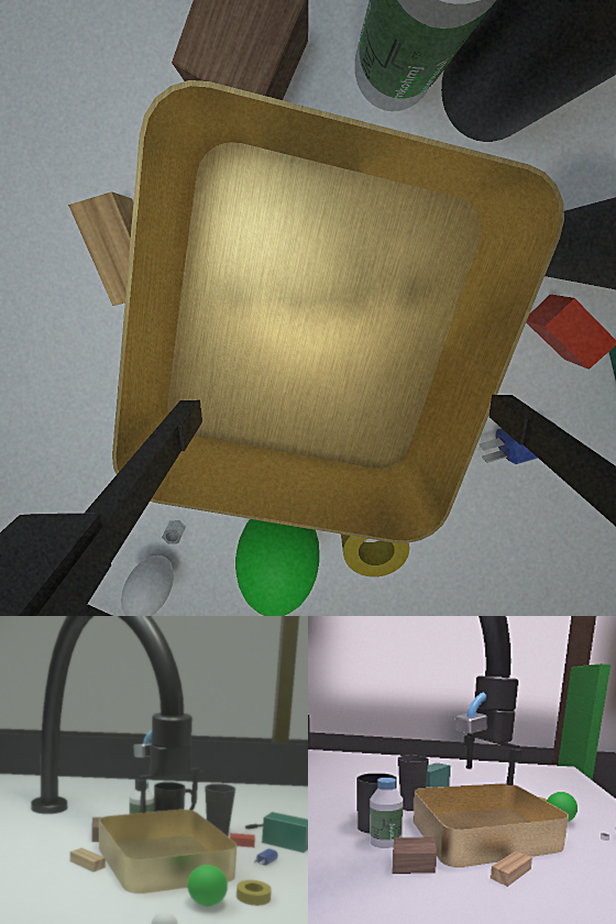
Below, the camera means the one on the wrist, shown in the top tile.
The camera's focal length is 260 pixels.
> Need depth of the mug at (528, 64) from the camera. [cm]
12.0 centimeters
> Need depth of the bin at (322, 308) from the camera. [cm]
20.0 centimeters
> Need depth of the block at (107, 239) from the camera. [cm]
17.1 centimeters
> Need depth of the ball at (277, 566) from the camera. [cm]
18.0 centimeters
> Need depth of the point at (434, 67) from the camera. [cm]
13.7 centimeters
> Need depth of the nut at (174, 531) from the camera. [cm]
23.4 centimeters
